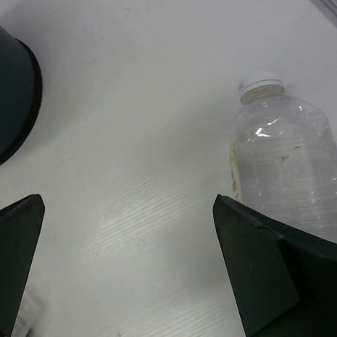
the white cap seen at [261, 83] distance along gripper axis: 14.8 cm
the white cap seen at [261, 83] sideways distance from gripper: Right by 12.5 cm
